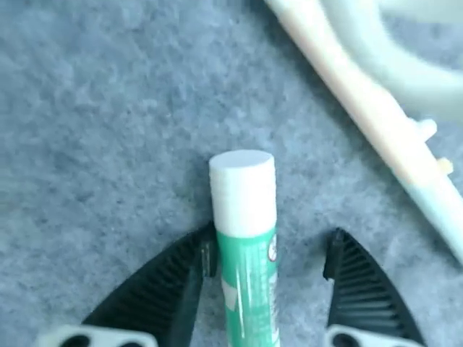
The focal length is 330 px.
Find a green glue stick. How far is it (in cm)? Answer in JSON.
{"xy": [243, 186], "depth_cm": 9.3}
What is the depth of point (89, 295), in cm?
12.8
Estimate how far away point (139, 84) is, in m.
0.098
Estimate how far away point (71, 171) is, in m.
0.109
